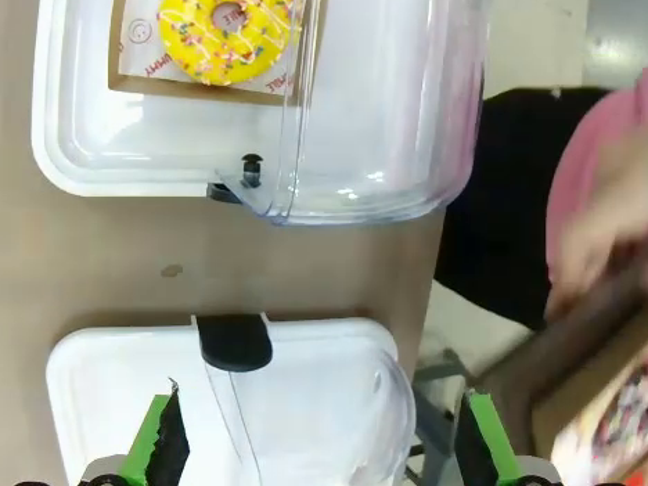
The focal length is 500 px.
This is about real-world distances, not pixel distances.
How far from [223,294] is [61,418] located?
0.583ft

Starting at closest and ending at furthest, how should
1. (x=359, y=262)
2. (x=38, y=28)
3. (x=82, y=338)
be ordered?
(x=38, y=28) < (x=82, y=338) < (x=359, y=262)

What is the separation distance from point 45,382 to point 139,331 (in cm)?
11.2

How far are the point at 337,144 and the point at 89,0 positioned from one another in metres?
0.217

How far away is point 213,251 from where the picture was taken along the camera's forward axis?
0.394 m

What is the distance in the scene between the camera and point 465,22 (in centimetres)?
36.5

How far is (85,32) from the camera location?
0.992ft

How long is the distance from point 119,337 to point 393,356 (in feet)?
0.799

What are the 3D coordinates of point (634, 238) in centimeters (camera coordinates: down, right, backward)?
(-0.4, 15.1, -21.2)

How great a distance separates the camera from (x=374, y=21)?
0.370 metres

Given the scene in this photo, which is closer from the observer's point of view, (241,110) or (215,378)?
(241,110)

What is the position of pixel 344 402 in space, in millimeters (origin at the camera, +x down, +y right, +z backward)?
(156, 20, -474)

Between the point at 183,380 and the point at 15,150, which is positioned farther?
the point at 183,380

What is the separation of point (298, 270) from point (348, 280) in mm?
48

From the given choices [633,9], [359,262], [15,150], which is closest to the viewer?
[15,150]

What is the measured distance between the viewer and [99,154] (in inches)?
12.96

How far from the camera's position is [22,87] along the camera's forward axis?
1.008 feet

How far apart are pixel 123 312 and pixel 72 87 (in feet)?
0.597

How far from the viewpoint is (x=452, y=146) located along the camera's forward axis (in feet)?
1.286

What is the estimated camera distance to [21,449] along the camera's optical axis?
0.384 meters

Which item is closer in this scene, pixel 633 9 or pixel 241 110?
pixel 241 110

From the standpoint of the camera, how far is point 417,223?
44.8 cm

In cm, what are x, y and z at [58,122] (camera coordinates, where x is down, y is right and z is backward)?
(-8.5, -18.2, -30.7)
